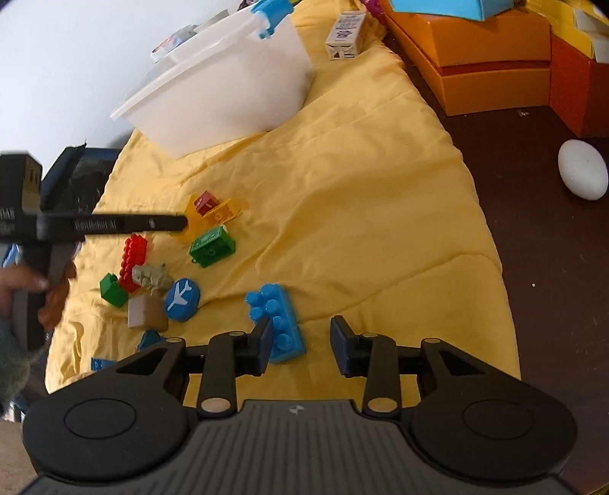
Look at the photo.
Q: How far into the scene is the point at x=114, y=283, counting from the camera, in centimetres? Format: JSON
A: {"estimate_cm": 28.4}
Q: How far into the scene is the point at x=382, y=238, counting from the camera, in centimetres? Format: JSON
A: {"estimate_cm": 18.1}
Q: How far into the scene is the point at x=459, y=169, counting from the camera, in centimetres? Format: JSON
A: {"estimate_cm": 17.5}
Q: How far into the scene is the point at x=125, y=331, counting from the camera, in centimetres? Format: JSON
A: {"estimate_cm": 26.2}
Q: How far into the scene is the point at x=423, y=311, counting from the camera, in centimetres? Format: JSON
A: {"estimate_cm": 14.6}
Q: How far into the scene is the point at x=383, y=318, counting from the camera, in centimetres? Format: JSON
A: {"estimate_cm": 15.6}
